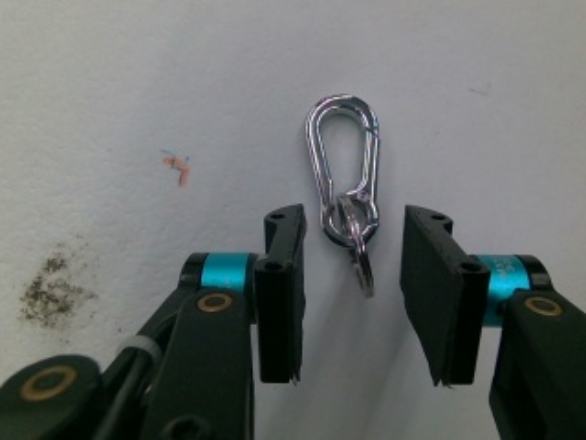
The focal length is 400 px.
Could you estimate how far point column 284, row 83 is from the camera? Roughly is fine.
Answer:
Approx. 13 centimeters
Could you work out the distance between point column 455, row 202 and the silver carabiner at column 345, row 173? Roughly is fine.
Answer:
Approx. 4 centimeters
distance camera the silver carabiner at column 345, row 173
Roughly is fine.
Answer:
Approx. 13 centimeters
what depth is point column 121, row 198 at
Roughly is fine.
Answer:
Approx. 13 centimeters
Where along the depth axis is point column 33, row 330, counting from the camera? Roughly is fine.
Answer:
Approx. 13 centimeters
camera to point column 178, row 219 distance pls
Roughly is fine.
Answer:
Approx. 13 centimeters
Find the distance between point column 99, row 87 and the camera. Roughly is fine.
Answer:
Approx. 13 centimeters
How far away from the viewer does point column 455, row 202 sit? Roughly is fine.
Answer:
Approx. 13 centimeters
